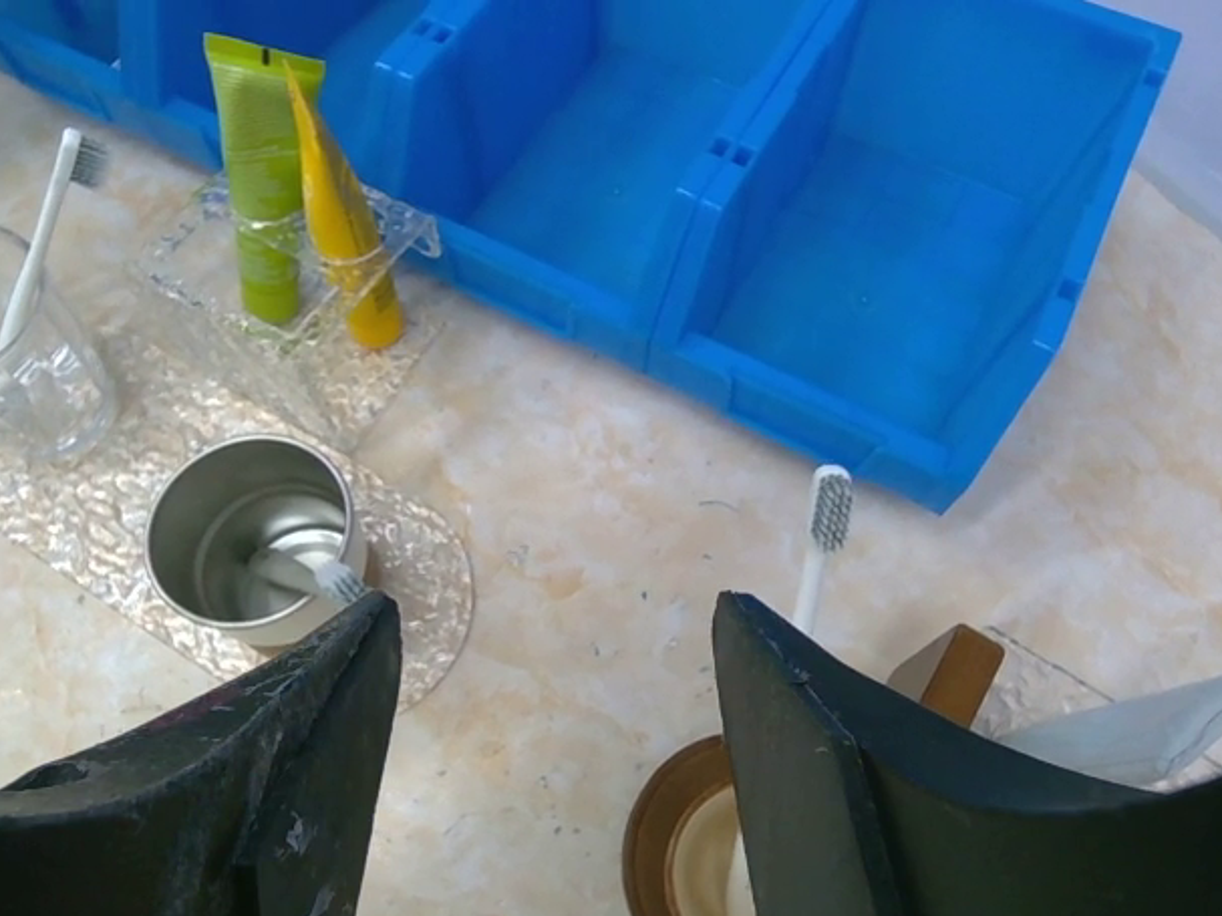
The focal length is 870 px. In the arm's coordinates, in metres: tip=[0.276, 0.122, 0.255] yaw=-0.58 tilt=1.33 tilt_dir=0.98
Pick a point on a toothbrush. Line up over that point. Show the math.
Toothbrush: pixel (830, 488)
Where the gripper would land: (555, 794)
Offset right in the picture ~ 0.072 m
Offset up in the picture ~ 0.054 m
Picture right, in the arm's axes = (cos(yaw), sin(yaw)) = (cos(-0.58), sin(-0.58)) = (0.836, -0.548)
Picture up, in the arm's axes = (-sin(yaw), cos(yaw)) = (0.548, 0.836)
Move = offset right * picture right + offset up * picture up = 0.072 * (0.836, -0.548) + 0.054 * (0.548, 0.836) = (0.090, 0.006) m
Target = tip + move = (0.276, 0.122) + (0.090, 0.006) = (0.366, 0.128) m
Distance to move = sqrt(0.090**2 + 0.006**2) = 0.090 m
Lined up before moving (within 0.02 m)? 0.090 >= 0.02, so no
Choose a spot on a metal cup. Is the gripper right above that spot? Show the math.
Metal cup: pixel (260, 494)
Where the gripper would land: (555, 794)
Offset right in the picture ~ -0.126 m
Offset up in the picture ~ 0.114 m
Picture right, in the arm's axes = (cos(yaw), sin(yaw)) = (cos(-0.58), sin(-0.58)) = (0.836, -0.548)
Picture up, in the arm's axes = (-sin(yaw), cos(yaw)) = (0.548, 0.836)
Move = offset right * picture right + offset up * picture up = -0.126 * (0.836, -0.548) + 0.114 * (0.548, 0.836) = (-0.043, 0.164) m
Target = tip + move = (0.276, 0.122) + (-0.043, 0.164) = (0.233, 0.286) m
Distance to move = sqrt((-0.043)**2 + 0.164**2) = 0.170 m
Lined up (within 0.02 m)? 0.170 >= 0.02, so no
